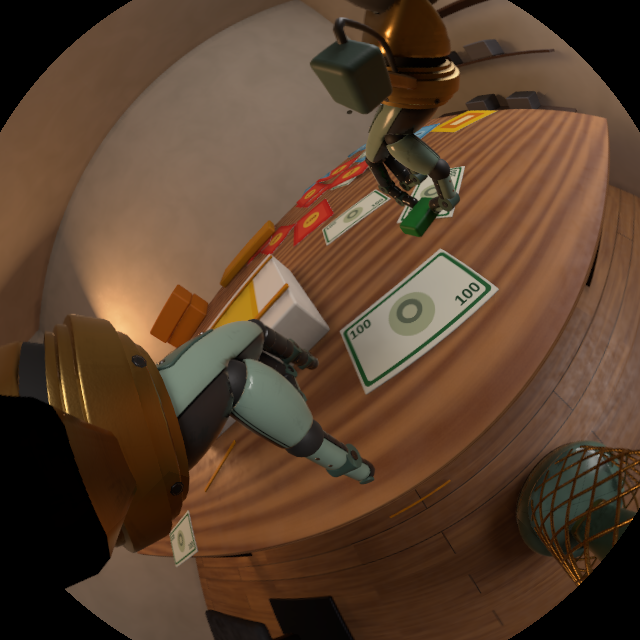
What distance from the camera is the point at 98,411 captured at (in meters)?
0.02

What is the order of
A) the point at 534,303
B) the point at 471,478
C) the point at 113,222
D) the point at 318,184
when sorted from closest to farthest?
the point at 534,303
the point at 471,478
the point at 318,184
the point at 113,222

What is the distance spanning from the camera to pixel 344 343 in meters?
0.35

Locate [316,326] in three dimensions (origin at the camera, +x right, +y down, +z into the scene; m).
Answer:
(-0.006, 0.011, 0.379)

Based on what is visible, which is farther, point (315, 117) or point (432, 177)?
point (315, 117)

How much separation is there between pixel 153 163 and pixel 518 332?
227.1 cm

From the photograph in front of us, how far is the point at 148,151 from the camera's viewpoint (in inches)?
42.20

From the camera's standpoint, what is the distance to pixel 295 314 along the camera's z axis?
1.161 feet

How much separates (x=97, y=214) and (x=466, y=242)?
250.4 cm

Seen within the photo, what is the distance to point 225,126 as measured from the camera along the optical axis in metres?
1.22

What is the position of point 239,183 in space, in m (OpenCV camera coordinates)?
(-0.665, -1.127, 1.527)

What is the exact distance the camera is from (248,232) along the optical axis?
5.803 feet

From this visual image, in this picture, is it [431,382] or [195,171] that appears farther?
[195,171]

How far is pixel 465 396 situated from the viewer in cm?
18.9

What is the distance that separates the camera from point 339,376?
1.064 ft

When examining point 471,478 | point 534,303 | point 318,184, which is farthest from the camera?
point 318,184

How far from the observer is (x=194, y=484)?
1.364ft

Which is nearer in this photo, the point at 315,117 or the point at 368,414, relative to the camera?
the point at 368,414

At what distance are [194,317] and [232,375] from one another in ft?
4.41

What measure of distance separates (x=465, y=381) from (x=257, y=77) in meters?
2.37

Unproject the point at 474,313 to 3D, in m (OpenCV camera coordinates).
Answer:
(0.188, -0.008, 0.227)

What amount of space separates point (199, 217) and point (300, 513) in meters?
2.00

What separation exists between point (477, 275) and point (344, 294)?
0.24 m
